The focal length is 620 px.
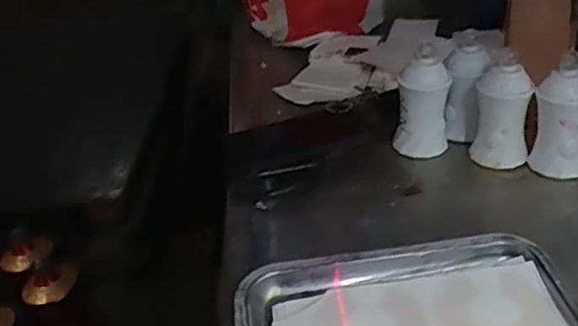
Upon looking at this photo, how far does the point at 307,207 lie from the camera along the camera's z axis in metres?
0.619

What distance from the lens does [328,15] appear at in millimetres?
974

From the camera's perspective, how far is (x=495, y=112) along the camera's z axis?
635mm

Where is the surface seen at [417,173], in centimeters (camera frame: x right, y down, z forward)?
(13.7, 1.1, 65.8)

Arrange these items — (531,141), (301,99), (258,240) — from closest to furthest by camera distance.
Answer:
(258,240)
(531,141)
(301,99)

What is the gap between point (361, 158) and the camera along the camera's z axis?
2.264 ft

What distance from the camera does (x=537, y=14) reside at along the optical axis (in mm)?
656

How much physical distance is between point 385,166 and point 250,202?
0.499ft

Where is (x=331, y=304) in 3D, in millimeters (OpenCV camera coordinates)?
(34, 114, 500)

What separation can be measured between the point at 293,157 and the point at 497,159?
216mm

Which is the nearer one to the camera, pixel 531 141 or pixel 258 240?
pixel 258 240

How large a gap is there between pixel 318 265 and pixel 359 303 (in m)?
0.047

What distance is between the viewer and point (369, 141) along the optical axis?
2.322 ft

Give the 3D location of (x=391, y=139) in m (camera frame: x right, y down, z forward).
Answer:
(0.115, -0.027, 0.694)

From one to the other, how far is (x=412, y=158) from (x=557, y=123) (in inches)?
6.02

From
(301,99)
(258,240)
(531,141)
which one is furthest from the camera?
(301,99)

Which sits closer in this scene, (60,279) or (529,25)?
(529,25)

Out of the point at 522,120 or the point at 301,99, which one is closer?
the point at 522,120

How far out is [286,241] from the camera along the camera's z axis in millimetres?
583

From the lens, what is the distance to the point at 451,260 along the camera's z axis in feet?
1.712

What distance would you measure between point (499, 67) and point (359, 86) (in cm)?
24.1

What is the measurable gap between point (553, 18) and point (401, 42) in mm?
260

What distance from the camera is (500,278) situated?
0.500 metres
